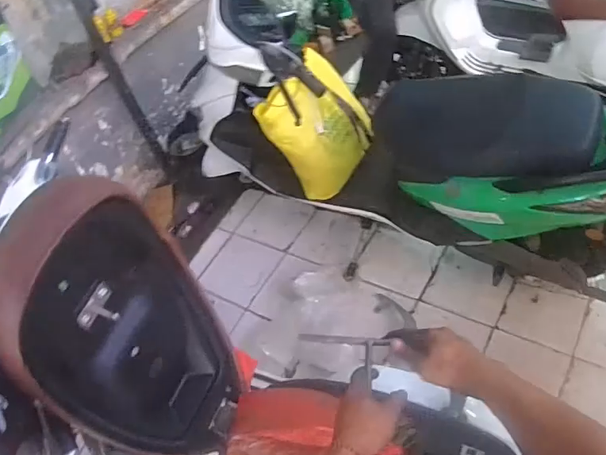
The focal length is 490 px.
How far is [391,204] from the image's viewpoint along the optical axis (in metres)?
1.578

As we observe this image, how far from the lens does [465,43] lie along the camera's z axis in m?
2.021

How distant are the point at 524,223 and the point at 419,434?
28.90 inches

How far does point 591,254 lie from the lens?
5.346 ft

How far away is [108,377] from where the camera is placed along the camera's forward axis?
706 mm

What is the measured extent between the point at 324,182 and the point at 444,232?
0.480m

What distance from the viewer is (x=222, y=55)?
51.48 inches

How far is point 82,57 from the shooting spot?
6.356ft

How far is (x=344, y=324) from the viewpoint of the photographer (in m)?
1.683

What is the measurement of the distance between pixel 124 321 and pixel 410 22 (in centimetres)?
185.4

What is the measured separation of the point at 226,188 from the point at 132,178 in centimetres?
49.9

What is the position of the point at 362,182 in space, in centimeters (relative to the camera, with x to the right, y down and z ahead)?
(20.5, -15.7, 169.3)

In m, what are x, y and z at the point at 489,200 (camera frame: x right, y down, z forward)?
(0.498, -0.080, 1.250)

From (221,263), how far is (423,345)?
1.585 meters

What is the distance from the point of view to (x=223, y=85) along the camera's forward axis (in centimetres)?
144.6

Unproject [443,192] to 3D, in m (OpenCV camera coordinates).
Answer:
(0.403, -0.106, 1.379)

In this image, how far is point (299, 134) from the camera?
1531mm
